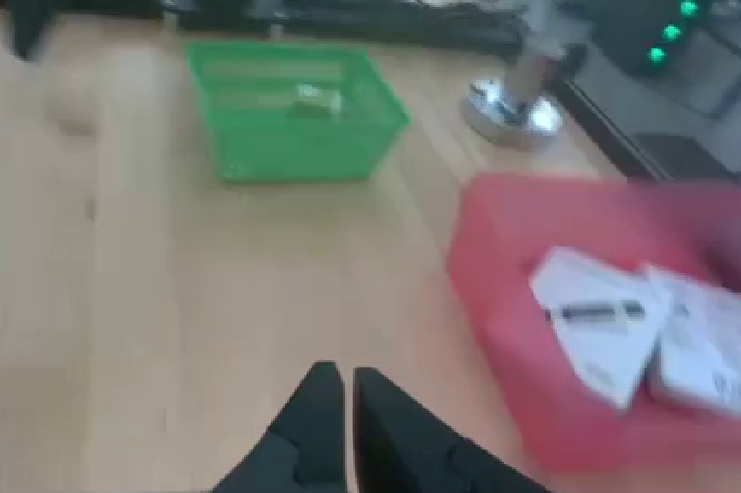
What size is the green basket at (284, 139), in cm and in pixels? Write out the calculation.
Physical span ≈ 15.4 cm
Opposite edges: (200, 111), (405, 111)
Span in the image = 405 - 200 = 205 px
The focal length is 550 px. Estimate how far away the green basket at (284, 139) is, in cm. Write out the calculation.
Distance = focal length * physical span / span in the image = 550 * 15.4 / 205 = 41.3 cm
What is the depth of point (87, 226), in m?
0.35
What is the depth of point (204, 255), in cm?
35.7
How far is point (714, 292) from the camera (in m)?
0.41
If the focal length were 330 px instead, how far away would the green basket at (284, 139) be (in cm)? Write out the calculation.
Distance = focal length * physical span / span in the image = 330 * 15.4 / 205 = 24.8 cm
